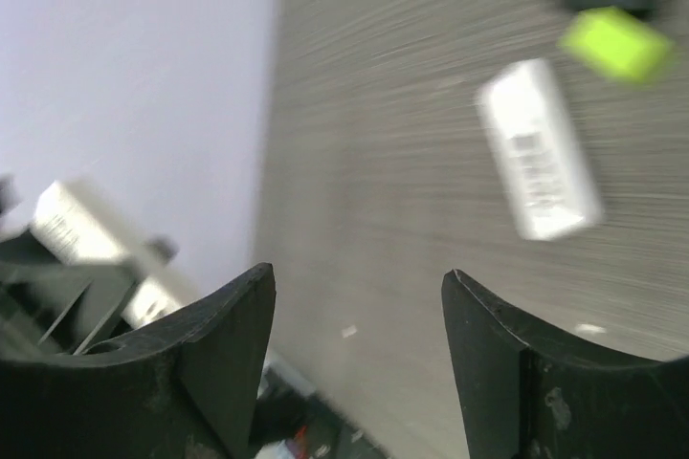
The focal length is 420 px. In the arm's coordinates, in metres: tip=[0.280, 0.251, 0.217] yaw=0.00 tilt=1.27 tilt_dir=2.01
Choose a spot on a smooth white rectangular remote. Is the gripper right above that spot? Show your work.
Smooth white rectangular remote: pixel (542, 163)
Going straight down, the gripper lands at: (610, 288)
Error right in the image ≈ -0.024 m
Error up in the image ≈ 0.084 m
Image right, in the arm's axes = (cos(yaw), sin(yaw)) = (cos(0.00), sin(0.00)) = (1.000, 0.000)
Image up, in the arm's axes = (-sin(yaw), cos(yaw)) = (0.000, 1.000)
Move = error right · image right + error up · image up = -0.024 · (1.000, 0.000) + 0.084 · (0.000, 1.000) = (-0.024, 0.084) m
Target = tip + move = (0.280, 0.251) + (-0.024, 0.084) = (0.256, 0.335) m
Length of the move = √((-0.024)² + 0.084²) = 0.087 m
Lined up (within 0.02 m)? 0.087 ≥ 0.02, so no
